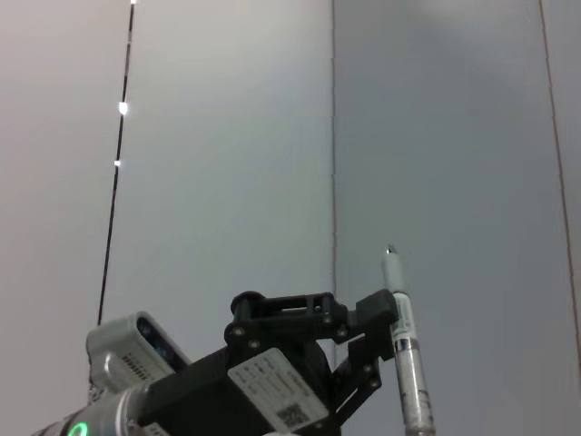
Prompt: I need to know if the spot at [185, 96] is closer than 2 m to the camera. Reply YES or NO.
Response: YES.

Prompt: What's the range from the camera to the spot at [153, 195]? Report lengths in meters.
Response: That's 0.827 m.

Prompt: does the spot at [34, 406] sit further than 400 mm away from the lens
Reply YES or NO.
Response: YES.

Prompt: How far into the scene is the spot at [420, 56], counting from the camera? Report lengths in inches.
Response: Estimated at 30.6 in.

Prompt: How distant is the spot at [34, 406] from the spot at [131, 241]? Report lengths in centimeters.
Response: Straight line: 24.3 cm.

